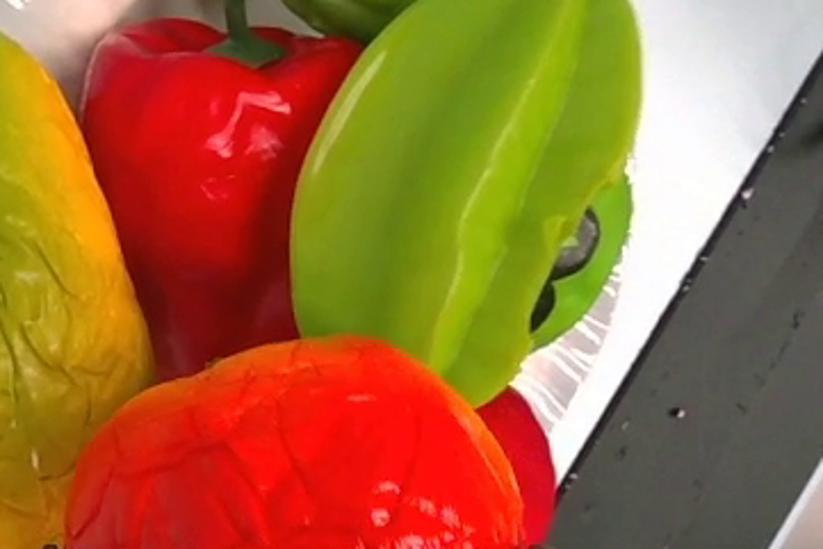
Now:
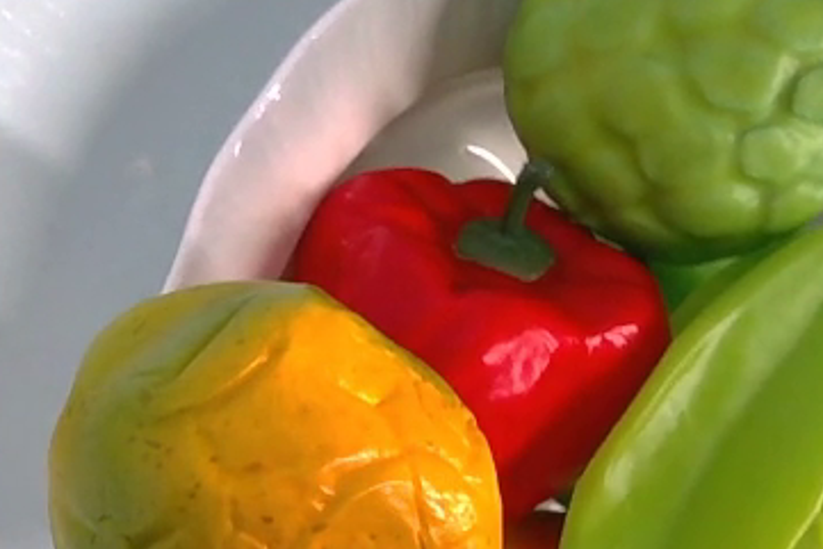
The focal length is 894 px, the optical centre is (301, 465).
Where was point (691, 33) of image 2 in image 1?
out of view
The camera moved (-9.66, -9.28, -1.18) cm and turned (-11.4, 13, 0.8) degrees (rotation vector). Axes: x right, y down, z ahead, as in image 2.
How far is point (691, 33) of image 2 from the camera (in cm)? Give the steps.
Same point in image 1: out of view, so can't triangulate
Estimated depth ≈ 14.9 cm
